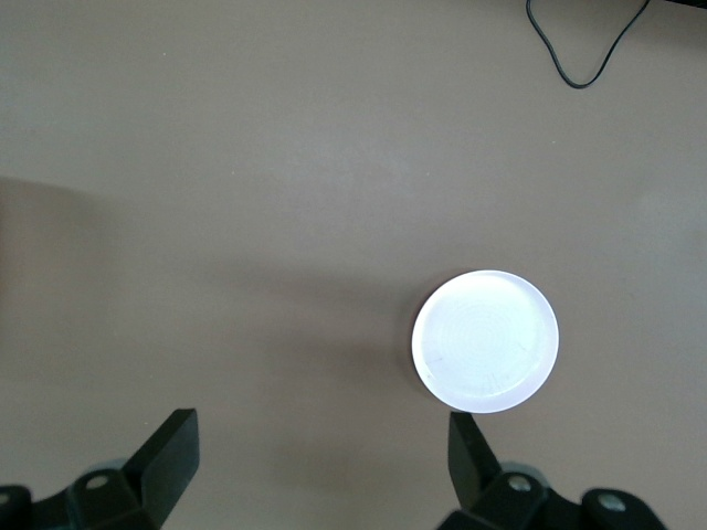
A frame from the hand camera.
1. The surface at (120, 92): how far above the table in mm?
0
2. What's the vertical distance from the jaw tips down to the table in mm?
384
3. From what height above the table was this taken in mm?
540
